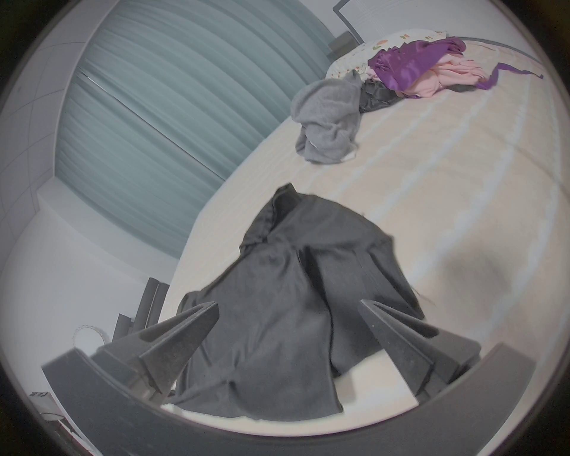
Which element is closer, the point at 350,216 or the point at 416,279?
the point at 416,279

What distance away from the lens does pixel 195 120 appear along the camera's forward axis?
1.057 m

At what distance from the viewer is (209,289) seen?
32.4 cm

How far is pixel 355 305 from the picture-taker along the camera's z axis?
123mm

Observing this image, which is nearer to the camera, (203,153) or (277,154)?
(277,154)

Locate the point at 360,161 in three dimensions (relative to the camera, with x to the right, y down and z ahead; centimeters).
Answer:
(12.1, -10.5, 21.7)

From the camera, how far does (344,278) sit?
0.144 m

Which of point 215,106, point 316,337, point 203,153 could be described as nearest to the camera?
point 316,337

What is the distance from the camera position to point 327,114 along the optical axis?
236 mm

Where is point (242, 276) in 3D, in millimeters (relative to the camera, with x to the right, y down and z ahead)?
(-76, 89, 269)

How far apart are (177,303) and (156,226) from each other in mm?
1805

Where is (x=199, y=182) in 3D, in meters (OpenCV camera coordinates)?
(-0.881, -0.480, 1.445)

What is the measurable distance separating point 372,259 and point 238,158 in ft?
4.959

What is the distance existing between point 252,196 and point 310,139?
26.3 cm

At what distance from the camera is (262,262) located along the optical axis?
9.84 inches

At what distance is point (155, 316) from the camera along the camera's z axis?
146.4 cm

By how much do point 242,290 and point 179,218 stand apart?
192.4cm

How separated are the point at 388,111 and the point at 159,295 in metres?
2.686

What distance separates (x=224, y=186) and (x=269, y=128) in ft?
2.227

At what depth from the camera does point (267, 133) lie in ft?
4.105

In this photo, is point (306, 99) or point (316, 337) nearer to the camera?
point (316, 337)

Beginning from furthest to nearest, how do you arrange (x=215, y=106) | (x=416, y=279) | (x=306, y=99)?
(x=215, y=106) → (x=306, y=99) → (x=416, y=279)

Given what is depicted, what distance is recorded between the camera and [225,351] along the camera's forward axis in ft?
0.640
